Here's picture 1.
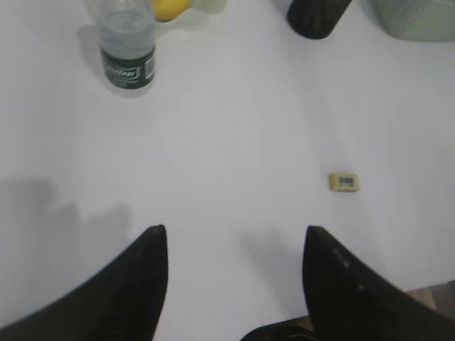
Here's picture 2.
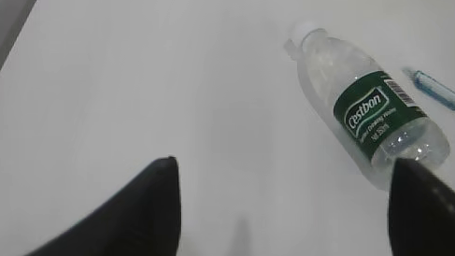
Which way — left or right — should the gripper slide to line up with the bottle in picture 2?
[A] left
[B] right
B
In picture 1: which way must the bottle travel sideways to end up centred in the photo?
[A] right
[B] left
A
